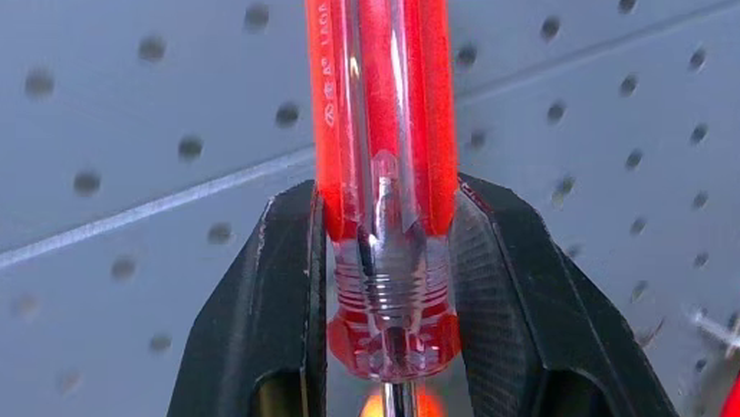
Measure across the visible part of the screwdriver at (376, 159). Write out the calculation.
Actual size ≈ 2.2 cm
Edges: (317, 163), (456, 154)
Size in the image = sqrt((456 - 317)^2 + (163 - 154)^2) = 139 px
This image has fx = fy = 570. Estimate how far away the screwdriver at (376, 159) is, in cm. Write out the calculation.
Distance = focal length * actual size / size in the image = 570 * 2.2 / 139 = 9.0 cm
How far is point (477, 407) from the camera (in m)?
0.081
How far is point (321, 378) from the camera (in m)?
0.066
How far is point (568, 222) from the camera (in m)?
0.187
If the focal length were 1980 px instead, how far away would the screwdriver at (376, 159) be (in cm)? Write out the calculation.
Distance = focal length * actual size / size in the image = 1980 * 2.2 / 139 = 31.3 cm
